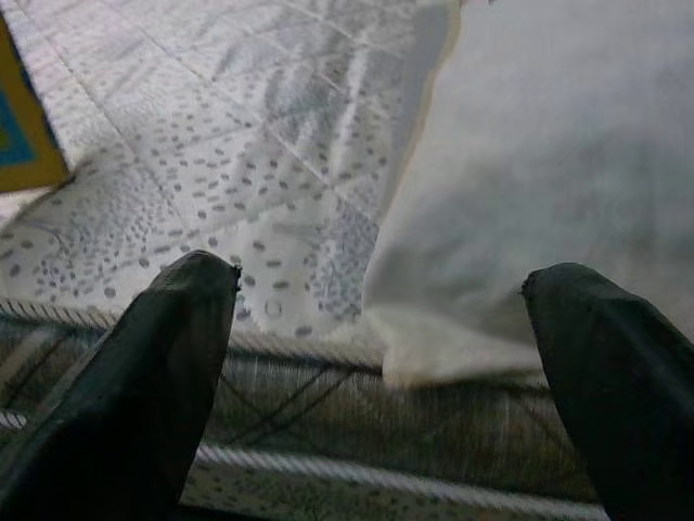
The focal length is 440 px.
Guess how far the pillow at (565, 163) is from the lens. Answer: about 15.5 cm
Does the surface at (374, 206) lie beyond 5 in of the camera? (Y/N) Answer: Y
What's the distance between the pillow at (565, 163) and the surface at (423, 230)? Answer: about 5.9 cm
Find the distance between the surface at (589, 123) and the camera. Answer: about 15.1 cm
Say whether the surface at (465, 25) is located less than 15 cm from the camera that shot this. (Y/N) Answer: N
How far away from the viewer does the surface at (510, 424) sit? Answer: about 19.5 cm
